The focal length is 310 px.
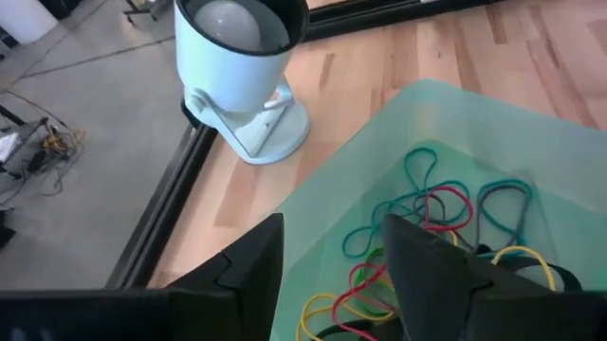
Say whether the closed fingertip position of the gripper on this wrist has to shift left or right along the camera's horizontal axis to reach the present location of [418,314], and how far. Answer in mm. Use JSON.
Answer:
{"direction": "right", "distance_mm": 19}

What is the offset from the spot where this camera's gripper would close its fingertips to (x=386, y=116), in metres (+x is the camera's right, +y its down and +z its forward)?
(0.060, -0.068, 0.157)

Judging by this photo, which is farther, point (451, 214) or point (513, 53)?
point (513, 53)

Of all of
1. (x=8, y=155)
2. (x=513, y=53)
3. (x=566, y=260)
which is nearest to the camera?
(x=566, y=260)

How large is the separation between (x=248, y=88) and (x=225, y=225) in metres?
0.15

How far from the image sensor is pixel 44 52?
387.3 centimetres

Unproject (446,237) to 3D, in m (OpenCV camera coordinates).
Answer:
(0.109, 0.050, 0.239)

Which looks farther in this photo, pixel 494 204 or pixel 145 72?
pixel 145 72

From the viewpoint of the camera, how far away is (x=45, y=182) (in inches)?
82.82

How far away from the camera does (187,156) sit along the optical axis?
1.294 feet

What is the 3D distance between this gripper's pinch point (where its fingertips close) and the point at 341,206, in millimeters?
188

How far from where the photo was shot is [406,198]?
278 millimetres

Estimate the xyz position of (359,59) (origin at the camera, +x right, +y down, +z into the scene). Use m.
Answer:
(0.076, -0.162, 0.433)

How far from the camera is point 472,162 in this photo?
0.28 m

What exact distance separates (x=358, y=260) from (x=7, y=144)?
3.12 m

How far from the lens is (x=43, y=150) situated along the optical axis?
7.500 feet

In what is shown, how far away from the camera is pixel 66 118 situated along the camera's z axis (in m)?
2.59

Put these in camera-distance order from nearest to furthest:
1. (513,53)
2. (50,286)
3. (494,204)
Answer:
(494,204), (513,53), (50,286)

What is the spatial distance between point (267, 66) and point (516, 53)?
0.29 m

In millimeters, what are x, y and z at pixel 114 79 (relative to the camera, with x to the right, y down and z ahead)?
(-1745, -860, 2765)

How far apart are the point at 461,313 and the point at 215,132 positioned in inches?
16.00

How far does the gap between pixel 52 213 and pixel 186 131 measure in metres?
0.95

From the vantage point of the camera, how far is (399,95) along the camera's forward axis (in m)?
0.27

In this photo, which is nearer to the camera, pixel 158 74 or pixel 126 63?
pixel 158 74

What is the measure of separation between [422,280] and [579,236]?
0.22 m

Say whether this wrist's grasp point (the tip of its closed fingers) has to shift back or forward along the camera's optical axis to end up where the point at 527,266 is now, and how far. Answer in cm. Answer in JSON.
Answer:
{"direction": "forward", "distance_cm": 8.4}

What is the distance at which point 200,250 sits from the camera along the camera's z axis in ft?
1.05
